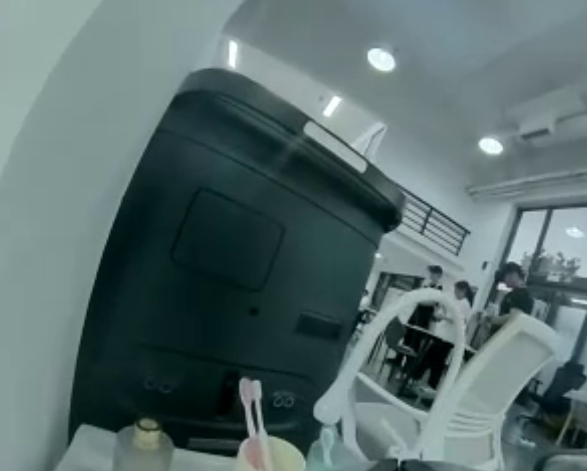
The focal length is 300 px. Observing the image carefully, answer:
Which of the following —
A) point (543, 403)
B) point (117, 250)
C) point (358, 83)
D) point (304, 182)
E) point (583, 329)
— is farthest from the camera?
point (358, 83)

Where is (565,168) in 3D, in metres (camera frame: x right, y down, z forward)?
(5.087, -1.673, 4.459)

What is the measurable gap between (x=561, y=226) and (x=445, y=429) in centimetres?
655.6

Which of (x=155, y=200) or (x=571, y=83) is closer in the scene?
(x=155, y=200)

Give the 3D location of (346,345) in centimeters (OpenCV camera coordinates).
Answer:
(11.0, 23.9, 63.3)

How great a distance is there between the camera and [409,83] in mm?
5316

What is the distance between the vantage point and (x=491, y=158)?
582.2 centimetres

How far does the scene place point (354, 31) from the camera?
4.722 m

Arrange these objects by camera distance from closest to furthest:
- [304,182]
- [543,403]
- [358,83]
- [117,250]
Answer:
[117,250]
[304,182]
[543,403]
[358,83]

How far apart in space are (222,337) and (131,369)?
0.500ft

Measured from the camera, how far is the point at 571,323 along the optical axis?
11.592 feet

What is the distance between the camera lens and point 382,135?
20.352 ft

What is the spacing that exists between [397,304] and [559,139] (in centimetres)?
646.1

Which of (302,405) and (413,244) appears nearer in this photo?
(302,405)

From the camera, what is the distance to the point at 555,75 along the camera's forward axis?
353.5cm

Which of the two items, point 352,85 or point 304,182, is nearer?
point 304,182

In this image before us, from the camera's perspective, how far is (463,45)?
4.103 meters

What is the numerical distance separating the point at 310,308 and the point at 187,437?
0.321 m

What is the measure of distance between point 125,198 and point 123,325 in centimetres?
18.7

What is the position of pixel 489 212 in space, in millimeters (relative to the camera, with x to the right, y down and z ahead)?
(4681, -781, 6482)

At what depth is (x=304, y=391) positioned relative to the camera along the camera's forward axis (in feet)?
1.879

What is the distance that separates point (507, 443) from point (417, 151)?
19.253 feet

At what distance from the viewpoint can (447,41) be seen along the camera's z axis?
4197mm
